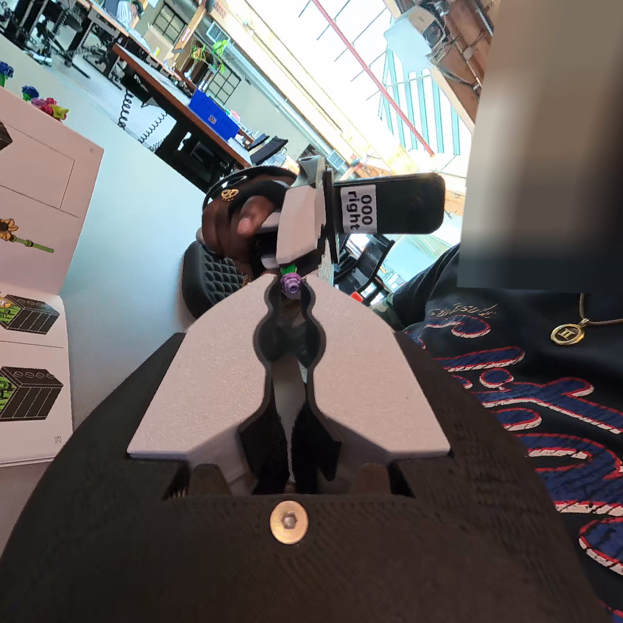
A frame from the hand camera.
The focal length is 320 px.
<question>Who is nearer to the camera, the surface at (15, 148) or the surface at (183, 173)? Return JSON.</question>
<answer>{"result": "surface at (15, 148)"}</answer>
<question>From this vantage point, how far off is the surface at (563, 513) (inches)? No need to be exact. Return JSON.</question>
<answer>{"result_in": 7}</answer>
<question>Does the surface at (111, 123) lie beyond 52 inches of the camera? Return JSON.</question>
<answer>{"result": false}</answer>
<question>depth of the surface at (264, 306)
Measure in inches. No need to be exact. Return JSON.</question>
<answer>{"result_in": 4}</answer>
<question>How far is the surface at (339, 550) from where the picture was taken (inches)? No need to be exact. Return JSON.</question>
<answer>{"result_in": 2}</answer>
